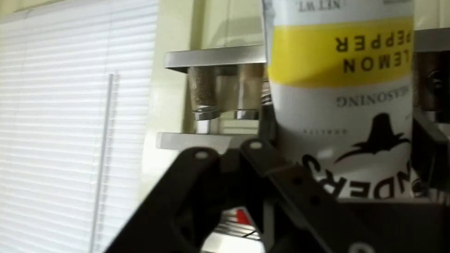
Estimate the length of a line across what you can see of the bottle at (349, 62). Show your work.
Real size ≈ 5.9 cm
Edge pixels: (266, 65), (412, 61)
Apparent size = √((412 − 266)² + (65 − 61)²) = 146 px
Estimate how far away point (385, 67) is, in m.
0.126
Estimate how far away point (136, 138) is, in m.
0.743
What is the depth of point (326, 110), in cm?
12.9
